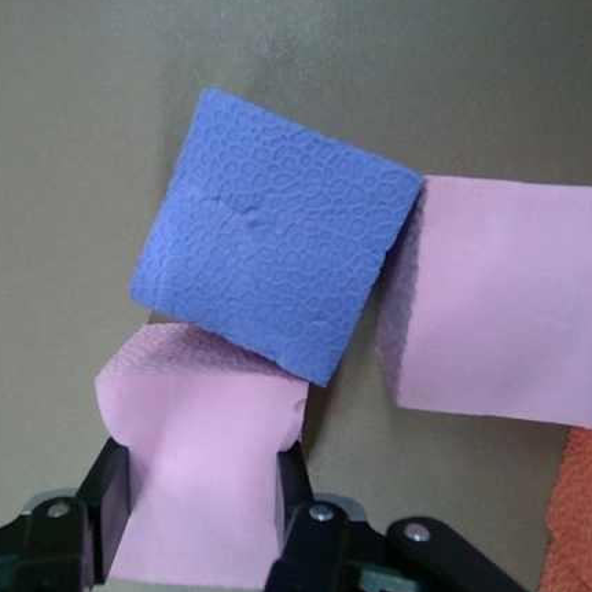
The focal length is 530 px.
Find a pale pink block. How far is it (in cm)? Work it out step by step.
Pixel: (526, 308)
Opposite edges: (521, 418), (534, 185)
Size in the image = sqrt((534 - 521)^2 + (418 - 185)^2) = 233 px
Physical size ≈ 5.6 cm
Depth = focal length * physical size / size in the image = 530 * 5.6 / 233 = 12.7 cm
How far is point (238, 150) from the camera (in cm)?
13.2
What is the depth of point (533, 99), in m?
0.17
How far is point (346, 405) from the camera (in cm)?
19.9
